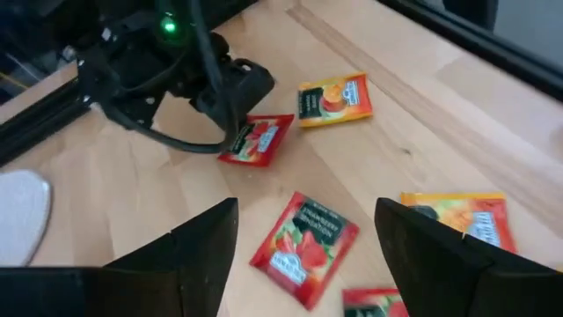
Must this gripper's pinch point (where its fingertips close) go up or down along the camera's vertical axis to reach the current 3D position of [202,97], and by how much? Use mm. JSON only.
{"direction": "up", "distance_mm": 68}

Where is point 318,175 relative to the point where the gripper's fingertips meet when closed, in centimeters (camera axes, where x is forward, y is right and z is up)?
(15.9, 2.3, 0.6)

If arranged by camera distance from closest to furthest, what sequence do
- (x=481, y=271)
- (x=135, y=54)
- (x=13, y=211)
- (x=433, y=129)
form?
1. (x=481, y=271)
2. (x=135, y=54)
3. (x=433, y=129)
4. (x=13, y=211)

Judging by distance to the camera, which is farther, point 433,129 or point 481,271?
point 433,129

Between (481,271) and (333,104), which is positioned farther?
(333,104)

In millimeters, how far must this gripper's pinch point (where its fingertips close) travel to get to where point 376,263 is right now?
138

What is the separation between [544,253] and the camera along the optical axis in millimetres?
191

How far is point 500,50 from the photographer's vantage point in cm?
26.7

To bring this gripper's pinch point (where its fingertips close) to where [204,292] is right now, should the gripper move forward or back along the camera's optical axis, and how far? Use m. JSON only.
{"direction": "back", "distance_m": 0.038}

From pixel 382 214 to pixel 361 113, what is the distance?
0.625ft

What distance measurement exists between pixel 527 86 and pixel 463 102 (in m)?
0.053

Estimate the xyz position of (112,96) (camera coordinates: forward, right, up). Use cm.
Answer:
(22.2, -13.5, 5.1)

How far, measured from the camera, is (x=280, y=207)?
265 millimetres

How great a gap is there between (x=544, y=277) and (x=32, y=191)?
49.7 cm

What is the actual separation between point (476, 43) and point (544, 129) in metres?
0.105

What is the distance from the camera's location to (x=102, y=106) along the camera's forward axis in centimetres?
23.0

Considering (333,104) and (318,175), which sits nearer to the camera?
(318,175)

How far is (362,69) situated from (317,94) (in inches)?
2.32

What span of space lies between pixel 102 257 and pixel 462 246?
0.338m

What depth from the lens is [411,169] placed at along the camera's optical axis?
0.246m

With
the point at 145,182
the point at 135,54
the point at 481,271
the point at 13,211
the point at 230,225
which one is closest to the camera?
the point at 481,271

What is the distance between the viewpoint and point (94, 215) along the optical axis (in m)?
0.329

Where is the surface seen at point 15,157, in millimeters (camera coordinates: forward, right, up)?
(429, -409, 6)

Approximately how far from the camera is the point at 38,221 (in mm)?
343

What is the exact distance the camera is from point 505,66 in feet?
0.867

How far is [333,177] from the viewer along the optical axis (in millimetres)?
263

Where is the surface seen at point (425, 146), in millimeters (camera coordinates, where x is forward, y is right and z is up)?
(251, 125, 13)
